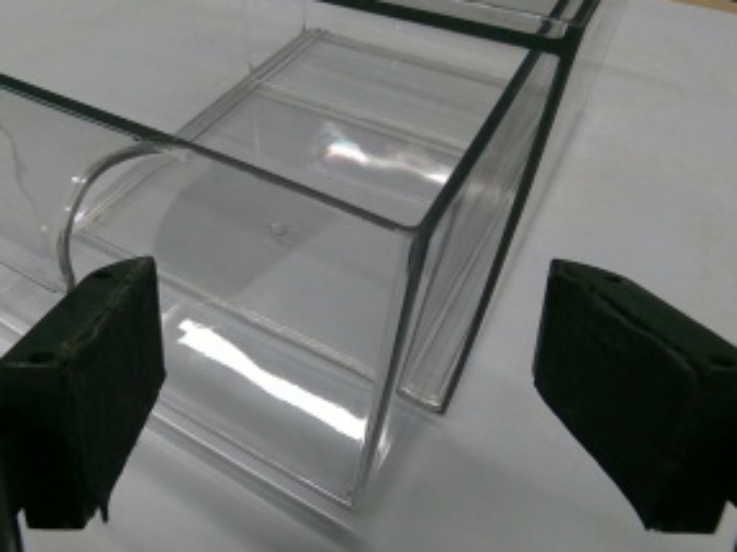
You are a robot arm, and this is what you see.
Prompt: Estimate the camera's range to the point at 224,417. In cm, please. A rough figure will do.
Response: Roughly 16 centimeters.

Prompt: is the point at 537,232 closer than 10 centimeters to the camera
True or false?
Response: False.

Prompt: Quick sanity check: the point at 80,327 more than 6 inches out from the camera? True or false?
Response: False.

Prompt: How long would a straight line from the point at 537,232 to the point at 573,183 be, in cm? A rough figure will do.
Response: roughly 4 centimeters

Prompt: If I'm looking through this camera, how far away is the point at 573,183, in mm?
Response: Looks like 241 millimeters.

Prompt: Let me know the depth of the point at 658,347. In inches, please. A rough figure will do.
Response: About 3 inches.

